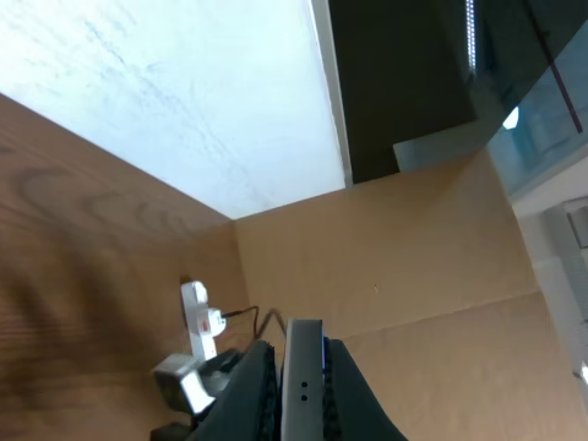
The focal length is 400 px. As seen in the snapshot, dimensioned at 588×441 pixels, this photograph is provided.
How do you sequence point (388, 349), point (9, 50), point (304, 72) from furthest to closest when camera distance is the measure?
point (388, 349), point (304, 72), point (9, 50)

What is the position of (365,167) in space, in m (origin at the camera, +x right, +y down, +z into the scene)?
(0.203, -0.151, 1.122)

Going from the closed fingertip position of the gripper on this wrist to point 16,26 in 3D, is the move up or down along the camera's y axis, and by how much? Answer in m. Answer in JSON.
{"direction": "up", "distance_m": 0.212}

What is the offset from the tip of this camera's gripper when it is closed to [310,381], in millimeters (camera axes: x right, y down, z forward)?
(3, -2, -16)

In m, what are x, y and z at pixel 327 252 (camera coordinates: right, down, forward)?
(0.096, 0.092, 1.131)

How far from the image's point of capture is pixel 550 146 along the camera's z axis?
2979 mm

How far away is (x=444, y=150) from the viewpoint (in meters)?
1.113

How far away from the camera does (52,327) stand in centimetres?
42.7

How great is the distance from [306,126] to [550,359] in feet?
2.729

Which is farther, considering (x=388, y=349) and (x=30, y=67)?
(x=388, y=349)

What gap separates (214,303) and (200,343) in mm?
181

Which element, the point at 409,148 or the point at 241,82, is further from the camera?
the point at 409,148

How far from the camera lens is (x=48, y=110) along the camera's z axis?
493 mm

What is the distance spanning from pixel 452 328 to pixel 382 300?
7.47 inches

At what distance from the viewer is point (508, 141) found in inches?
126.74

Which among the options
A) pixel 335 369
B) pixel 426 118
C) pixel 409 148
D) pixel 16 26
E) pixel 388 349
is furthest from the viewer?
pixel 409 148

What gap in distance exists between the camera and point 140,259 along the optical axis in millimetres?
643

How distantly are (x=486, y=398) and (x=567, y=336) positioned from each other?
2.638 m

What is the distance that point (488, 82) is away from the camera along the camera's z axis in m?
0.857

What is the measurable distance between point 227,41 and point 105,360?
0.411m

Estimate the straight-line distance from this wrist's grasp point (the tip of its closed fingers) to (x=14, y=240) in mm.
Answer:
424

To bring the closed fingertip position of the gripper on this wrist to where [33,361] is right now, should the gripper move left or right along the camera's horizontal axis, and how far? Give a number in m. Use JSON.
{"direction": "left", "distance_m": 0.257}

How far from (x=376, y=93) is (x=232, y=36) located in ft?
1.375

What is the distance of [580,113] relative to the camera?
2.696 meters

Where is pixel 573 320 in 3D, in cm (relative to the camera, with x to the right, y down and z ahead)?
(216.0, 77.0, 300.6)

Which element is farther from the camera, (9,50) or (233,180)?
(233,180)

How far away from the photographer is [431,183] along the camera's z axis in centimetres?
110.4
